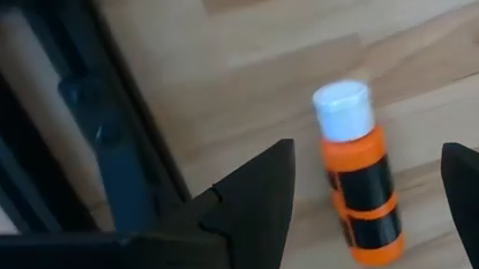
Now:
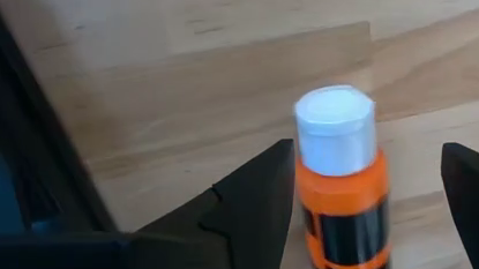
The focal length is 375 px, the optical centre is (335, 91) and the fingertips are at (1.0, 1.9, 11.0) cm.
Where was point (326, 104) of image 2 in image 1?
[334, 91]
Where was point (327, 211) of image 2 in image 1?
[343, 169]
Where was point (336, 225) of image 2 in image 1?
[351, 180]
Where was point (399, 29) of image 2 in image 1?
[382, 35]
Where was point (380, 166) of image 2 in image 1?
[379, 132]
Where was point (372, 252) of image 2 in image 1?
[381, 199]
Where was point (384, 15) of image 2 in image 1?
[369, 26]
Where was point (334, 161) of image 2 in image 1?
[343, 129]
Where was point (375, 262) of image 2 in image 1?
[386, 207]
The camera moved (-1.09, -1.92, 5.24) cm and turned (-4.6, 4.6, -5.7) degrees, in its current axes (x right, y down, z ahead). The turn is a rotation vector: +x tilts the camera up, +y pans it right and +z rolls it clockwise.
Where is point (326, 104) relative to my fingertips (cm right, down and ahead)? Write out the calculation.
In image 1: (334, 91)
Lens distortion: small
With the camera's turn undone = (334, 91) rotated by (4.6, -4.6, 5.7) degrees = (305, 59)
Shift in y = 59 - 104 = -45 px
Pixels from centre = 59 - 91 = -32 px
Depth = (focal length · move down - pixels from centre · move ahead) / shift = (375 · (-1.92) - (-32) · 5.24) / (-45) = (-720 - (-167.68)) / (-45) = -552.32 / (-45) = 12.3 cm
Right of the camera = (x - centre x) · depth / focal length = (326 - 335) · 12.3 / 375 = -0.3 cm
Down from the camera = (y - centre y) · depth / focal length = (104 - 91) · 12.3 / 375 = 0.4 cm
Offset = (right, down, depth) - fingertips = (-0.3, 0.4, 12.3) - (1.0, 1.9, 11.0) = (-1.3, -1.5, 1.3) cm
Between the fingers? no
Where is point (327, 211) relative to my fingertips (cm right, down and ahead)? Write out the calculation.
In image 1: (343, 169)
Lens distortion: small
With the camera's turn undone = (343, 169) rotated by (4.6, -4.6, 5.7) degrees = (307, 137)
Shift in y = 137 - 211 = -74 px
Pixels from centre = 137 - 91 = 46 px
Depth = (focal length · move down - pixels from centre · move ahead) / shift = (375 · (-1.92) - 46 · 5.24) / (-74) = (-720 - 241.04) / (-74) = -961.04 / (-74) = 13.0 cm
Right of the camera = (x - centre x) · depth / focal length = (327 - 335) · 13.0 / 375 = -0.3 cm
Down from the camera = (y - centre y) · depth / focal length = (211 - 91) · 13.0 / 375 = 4.2 cm
Offset = (right, down, depth) - fingertips = (-0.3, 4.2, 13.0) - (1.0, 1.9, 11.0) = (-1.3, 2.3, 2.0) cm
Between the fingers? no
